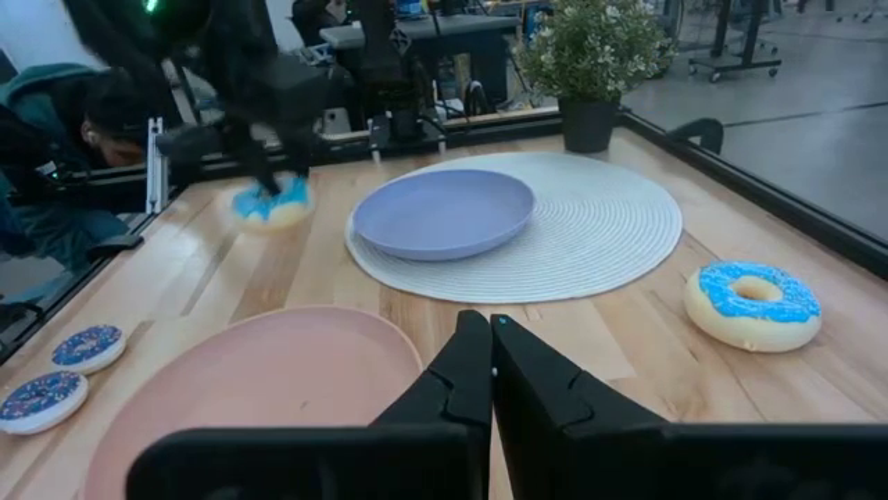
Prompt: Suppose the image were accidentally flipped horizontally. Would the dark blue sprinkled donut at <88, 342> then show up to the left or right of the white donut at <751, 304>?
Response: Right

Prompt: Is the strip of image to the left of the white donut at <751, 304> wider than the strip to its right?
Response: Yes

